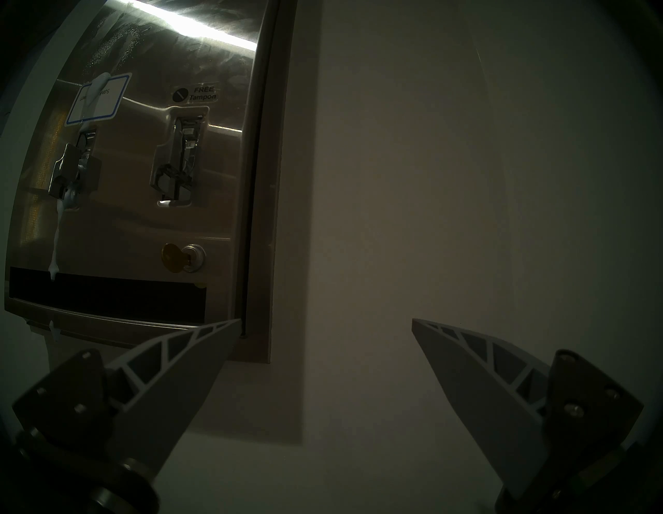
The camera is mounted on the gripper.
<question>How far does the camera sit from point 132,237? Tell me briefly.</question>
<answer>It's roughly 19.2 centimeters from the lens.</answer>
<question>Which is nearer in depth, point 208,310 or point 454,395? Tell me briefly.</question>
<answer>Point 454,395 sits closer.</answer>
<question>Of the two, point 248,130 and point 539,249, which one is farther back? Tell me briefly.</question>
<answer>Point 539,249, I'd say.</answer>
